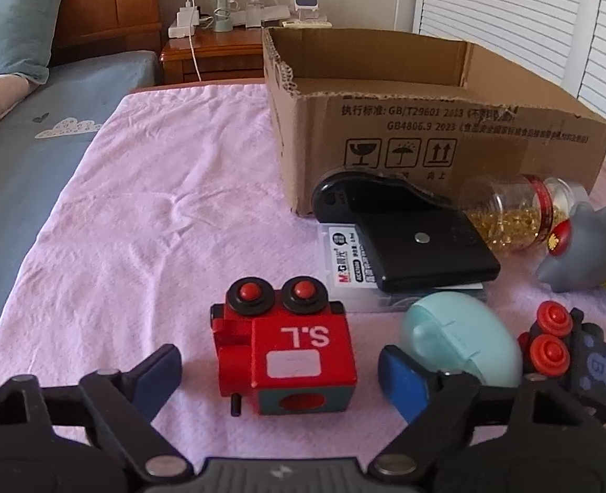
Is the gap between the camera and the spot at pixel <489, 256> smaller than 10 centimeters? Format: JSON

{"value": false}

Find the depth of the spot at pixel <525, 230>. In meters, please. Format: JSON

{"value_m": 0.195}

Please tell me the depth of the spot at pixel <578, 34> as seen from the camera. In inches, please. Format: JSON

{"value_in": 19.9}

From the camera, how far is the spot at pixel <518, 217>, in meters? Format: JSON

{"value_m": 0.192}

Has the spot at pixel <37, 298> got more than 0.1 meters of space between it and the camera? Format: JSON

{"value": true}

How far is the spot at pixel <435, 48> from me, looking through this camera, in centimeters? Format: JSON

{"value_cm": 40.1}

